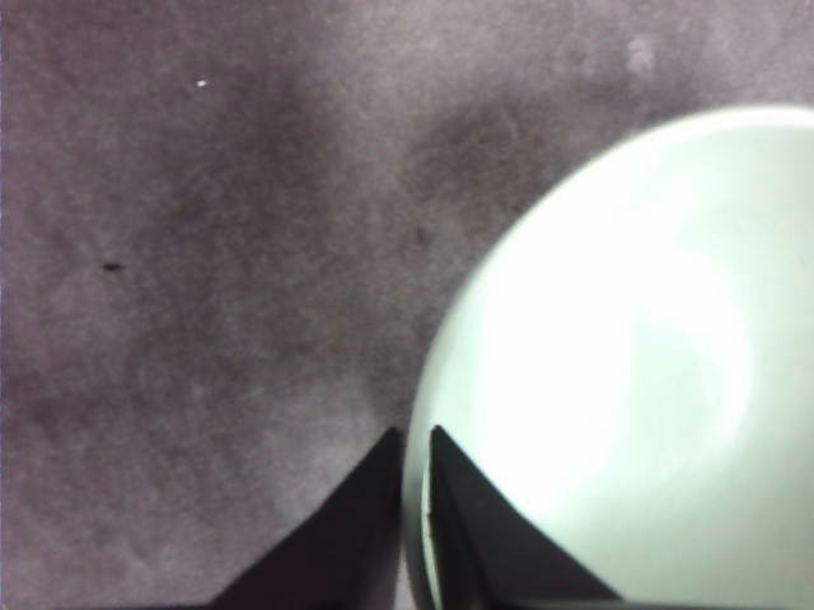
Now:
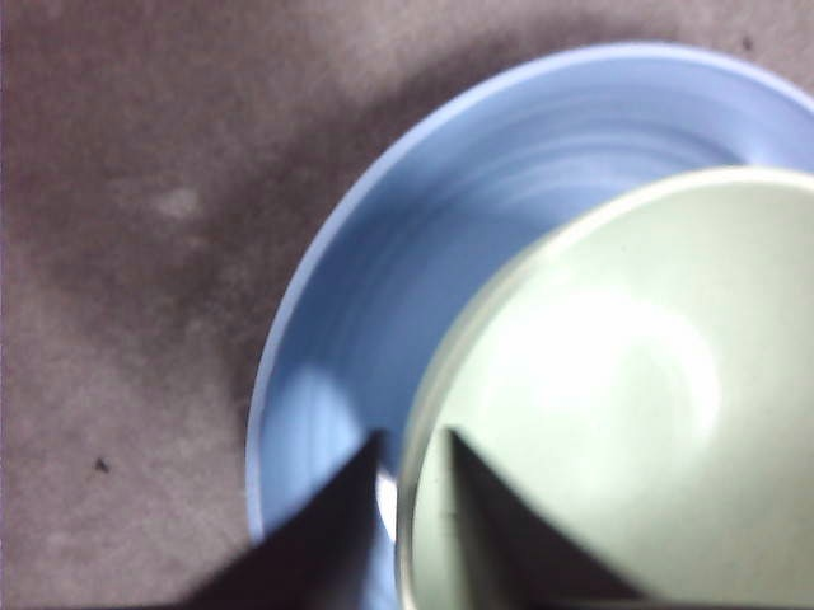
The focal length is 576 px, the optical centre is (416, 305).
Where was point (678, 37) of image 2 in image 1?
out of view
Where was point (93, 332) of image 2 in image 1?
out of view
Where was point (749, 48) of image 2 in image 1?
out of view
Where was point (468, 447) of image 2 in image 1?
on the gripper
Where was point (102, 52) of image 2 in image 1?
out of view
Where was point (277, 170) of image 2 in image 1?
out of view
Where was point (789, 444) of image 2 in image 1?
out of view
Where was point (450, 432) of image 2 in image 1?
on the gripper
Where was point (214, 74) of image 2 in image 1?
out of view
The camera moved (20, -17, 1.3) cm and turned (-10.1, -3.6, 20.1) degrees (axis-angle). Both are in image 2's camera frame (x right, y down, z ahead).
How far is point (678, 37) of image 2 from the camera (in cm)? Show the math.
Same point in image 1: out of view, so can't triangulate
Depth by eye ~ 17.0 cm
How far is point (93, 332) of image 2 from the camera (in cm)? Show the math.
Same point in image 1: out of view, so can't triangulate
Depth by eye ~ 14.6 cm
